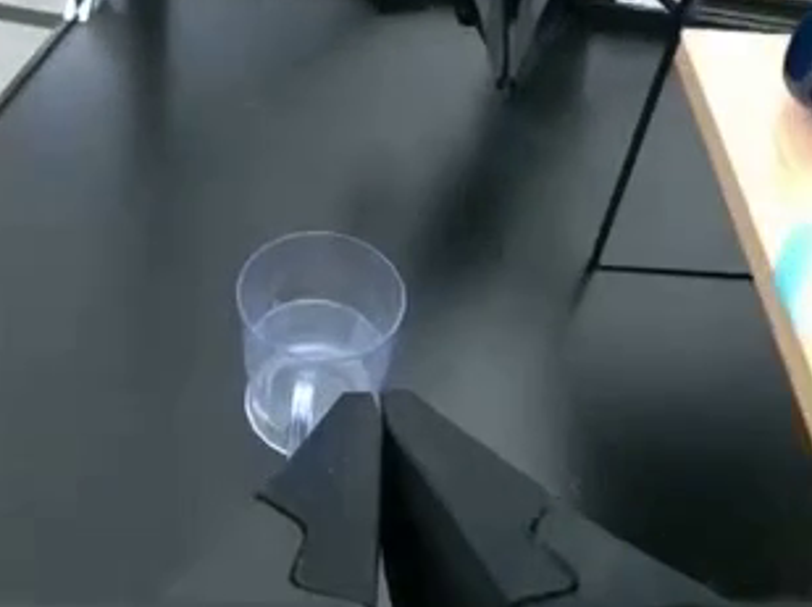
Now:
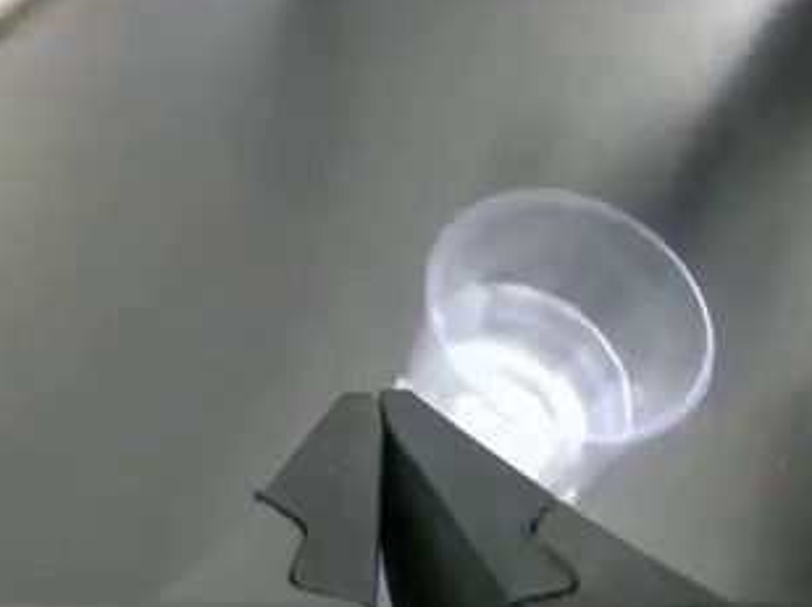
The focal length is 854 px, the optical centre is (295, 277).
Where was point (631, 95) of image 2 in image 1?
[382, 171]
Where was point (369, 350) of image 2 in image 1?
[231, 372]
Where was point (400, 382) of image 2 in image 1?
[255, 386]
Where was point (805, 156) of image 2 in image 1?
[502, 188]
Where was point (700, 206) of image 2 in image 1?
[438, 234]
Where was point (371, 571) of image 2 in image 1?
on the gripper
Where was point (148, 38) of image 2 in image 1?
[32, 195]
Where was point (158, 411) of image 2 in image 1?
[92, 441]
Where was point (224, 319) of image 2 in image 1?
[126, 373]
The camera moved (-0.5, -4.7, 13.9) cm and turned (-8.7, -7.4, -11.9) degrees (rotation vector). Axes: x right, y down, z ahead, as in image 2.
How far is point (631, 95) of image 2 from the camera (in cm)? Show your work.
Match in image 1: (382, 171)
Lens distortion: small
Corrected for the turn = (382, 171) rotated by (8.7, 7.4, 11.9) degrees = (535, 66)
Parallax in x = 535 - 631 = -96 px
Pixels from centre = 535 - 295 = 240 px
Depth = (focal length * move right - pixels from centre * move ahead) / parallax = (854 * (-0.5) - 240 * 13.9) / (-96) = (-427 - 3336) / (-96) = -3763 / (-96) = 39.2 cm
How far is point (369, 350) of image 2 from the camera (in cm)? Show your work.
Match in image 1: (231, 372)
Lens distortion: small
Corrected for the turn = (231, 372) rotated by (8.7, 7.4, 11.9) degrees = (336, 239)
Parallax in y = 239 - 350 = -111 px
Pixels from centre = 239 - 277 = -38 px
Depth = (focal length * move down - pixels from centre * move ahead) / parallax = (854 * (-4.7) - (-38) * 13.9) / (-111) = (-4013.8 - (-528.2)) / (-111) = -3485.6 / (-111) = 31.4 cm
